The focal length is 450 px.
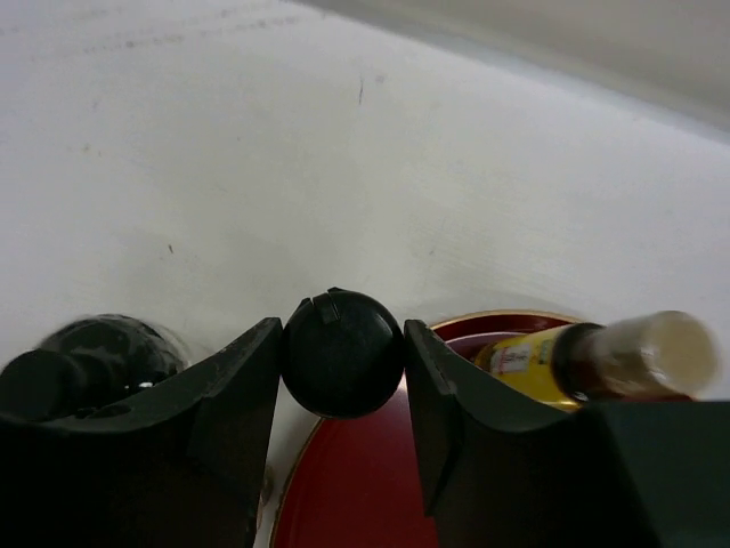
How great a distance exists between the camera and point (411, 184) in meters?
0.32

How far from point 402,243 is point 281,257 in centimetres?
8.4

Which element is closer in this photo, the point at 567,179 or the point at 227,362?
the point at 227,362

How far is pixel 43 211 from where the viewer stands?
0.945 feet

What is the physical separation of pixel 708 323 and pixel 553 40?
245mm

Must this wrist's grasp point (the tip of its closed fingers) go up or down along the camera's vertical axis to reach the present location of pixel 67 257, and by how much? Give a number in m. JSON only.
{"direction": "up", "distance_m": 0.031}

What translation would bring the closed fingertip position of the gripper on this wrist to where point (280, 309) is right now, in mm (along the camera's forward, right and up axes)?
(140, -45, -3)

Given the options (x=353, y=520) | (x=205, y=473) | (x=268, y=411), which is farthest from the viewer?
(x=353, y=520)

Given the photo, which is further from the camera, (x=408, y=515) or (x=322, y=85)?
(x=322, y=85)

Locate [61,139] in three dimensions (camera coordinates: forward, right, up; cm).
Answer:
(30.2, -20.3, 9.6)

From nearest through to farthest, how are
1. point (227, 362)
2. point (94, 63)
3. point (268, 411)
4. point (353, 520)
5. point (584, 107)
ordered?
point (227, 362)
point (268, 411)
point (353, 520)
point (94, 63)
point (584, 107)

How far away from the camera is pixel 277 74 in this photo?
0.34 m

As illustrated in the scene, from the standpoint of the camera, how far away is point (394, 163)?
326 millimetres

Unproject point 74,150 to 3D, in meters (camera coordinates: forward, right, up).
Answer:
(0.301, -0.193, 0.089)

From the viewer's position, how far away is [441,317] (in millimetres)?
301

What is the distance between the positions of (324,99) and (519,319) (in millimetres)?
211

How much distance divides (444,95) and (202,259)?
0.728ft

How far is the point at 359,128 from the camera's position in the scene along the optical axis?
1.085 feet

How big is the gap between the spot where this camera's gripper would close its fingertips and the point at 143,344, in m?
0.08

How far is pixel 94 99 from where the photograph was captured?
31.2 cm

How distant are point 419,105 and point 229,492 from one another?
1.036 feet

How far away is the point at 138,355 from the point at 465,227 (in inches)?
9.13

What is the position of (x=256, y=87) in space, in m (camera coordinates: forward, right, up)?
(0.330, -0.075, 0.144)

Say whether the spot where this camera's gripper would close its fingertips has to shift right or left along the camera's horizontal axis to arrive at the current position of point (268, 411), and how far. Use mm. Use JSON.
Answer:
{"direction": "left", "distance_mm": 21}

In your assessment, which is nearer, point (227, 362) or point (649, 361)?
point (227, 362)

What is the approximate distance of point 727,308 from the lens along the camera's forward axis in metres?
0.33

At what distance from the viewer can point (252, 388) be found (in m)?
0.11
